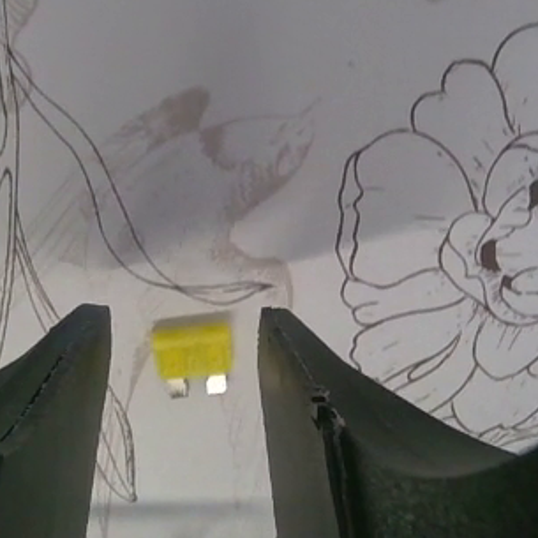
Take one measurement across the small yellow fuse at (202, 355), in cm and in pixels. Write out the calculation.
Physical span ≈ 1.9 cm
Opposite edges: (156, 359), (232, 353)
Apparent span = √((232 - 156)² + (359 - 353)²) = 76 px
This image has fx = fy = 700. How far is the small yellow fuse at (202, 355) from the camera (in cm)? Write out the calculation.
Depth = focal length · physical span / apparent span = 700 · 1.9 / 76 = 17.5 cm
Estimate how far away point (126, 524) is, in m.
0.19
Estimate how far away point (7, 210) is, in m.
0.16
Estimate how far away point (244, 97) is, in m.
0.15
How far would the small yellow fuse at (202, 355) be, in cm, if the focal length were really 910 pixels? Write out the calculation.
Depth = focal length · physical span / apparent span = 910 · 1.9 / 76 = 22.8 cm
